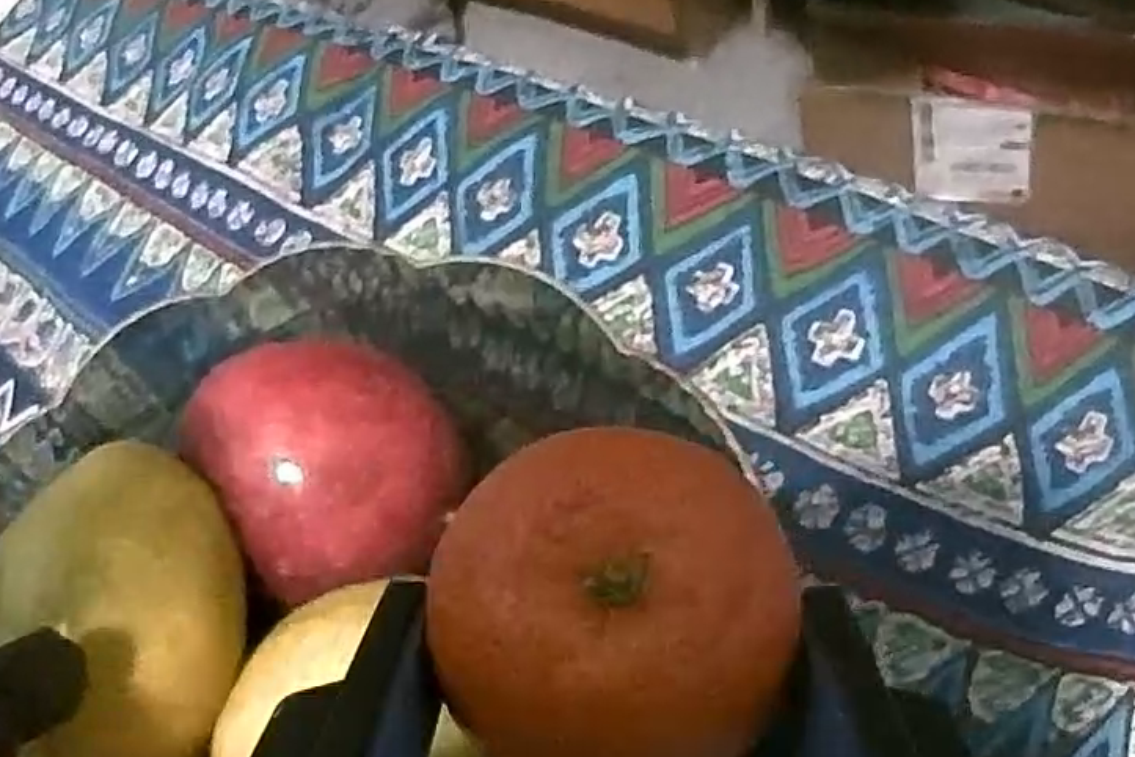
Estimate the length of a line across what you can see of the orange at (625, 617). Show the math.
Physical size: about 4.1 cm
Edges: (426, 617), (801, 617)
Size in pixels = 801 - 426 = 375 px
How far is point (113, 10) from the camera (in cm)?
38.3
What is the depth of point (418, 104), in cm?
30.8
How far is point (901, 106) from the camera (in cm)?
55.5
